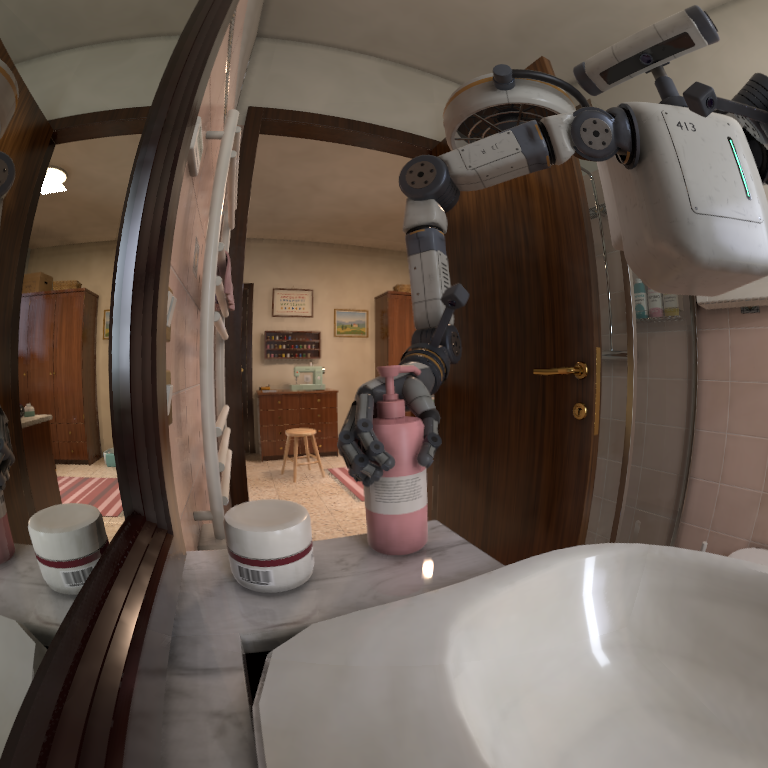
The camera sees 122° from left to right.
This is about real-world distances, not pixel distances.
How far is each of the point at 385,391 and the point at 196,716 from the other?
0.331 meters

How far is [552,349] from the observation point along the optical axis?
0.936 m

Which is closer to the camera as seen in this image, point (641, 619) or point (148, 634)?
point (148, 634)

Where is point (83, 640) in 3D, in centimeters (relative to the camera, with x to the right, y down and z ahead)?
(-12.0, 10.3, 8.1)

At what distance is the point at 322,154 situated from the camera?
92.67 inches

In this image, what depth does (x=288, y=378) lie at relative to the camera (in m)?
4.343

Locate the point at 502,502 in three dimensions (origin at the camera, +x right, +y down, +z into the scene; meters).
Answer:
(0.404, 0.404, 1.137)

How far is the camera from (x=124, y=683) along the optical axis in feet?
0.280

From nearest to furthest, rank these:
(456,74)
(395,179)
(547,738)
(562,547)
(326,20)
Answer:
(547,738) → (562,547) → (326,20) → (456,74) → (395,179)

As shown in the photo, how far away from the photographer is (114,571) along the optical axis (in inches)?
5.26

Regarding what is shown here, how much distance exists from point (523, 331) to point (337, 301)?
3758 millimetres

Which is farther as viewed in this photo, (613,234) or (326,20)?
(326,20)

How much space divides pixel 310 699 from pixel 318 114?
1767 mm

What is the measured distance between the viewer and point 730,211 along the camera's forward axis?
0.280m

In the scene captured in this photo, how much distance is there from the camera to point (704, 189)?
29.3 centimetres

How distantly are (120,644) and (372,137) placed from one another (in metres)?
1.781

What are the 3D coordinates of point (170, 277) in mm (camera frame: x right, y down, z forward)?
(-328, -164, 469)

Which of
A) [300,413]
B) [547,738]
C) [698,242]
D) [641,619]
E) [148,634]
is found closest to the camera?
[148,634]

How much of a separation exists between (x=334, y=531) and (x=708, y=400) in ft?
7.056

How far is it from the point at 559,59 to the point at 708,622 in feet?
7.472

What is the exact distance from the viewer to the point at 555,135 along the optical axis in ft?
1.240

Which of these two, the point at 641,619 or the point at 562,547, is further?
the point at 562,547

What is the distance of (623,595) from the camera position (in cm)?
26.0
